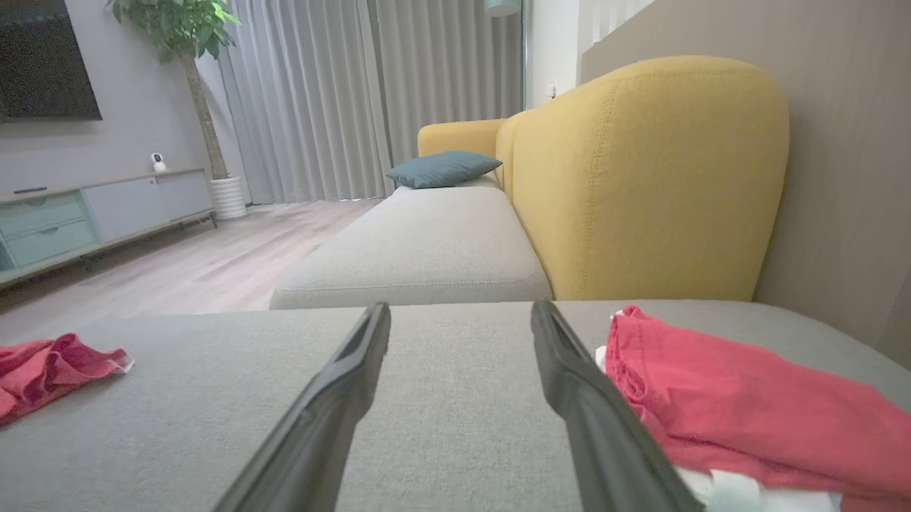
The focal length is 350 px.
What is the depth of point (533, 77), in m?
2.87
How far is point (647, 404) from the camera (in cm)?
22.0
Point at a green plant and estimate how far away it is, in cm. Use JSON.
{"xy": [181, 23], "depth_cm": 264.2}
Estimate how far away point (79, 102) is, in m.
2.06
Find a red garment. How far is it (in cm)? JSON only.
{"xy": [757, 417], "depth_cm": 21.0}
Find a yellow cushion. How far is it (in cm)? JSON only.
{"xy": [650, 157], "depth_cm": 48.6}
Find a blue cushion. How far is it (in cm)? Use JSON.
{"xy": [435, 171], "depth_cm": 168.6}
